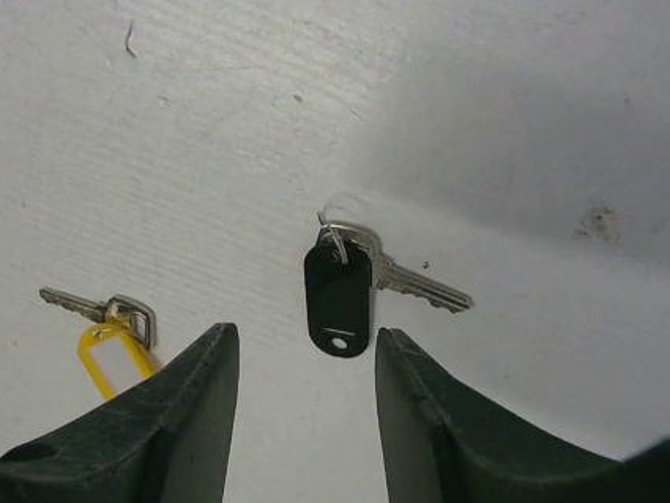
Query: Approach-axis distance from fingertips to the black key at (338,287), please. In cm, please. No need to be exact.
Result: 4 cm ahead.
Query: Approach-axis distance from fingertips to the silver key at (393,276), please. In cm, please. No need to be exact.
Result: 4 cm ahead.
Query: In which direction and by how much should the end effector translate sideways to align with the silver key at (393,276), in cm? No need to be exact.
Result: Around 3 cm to the right.
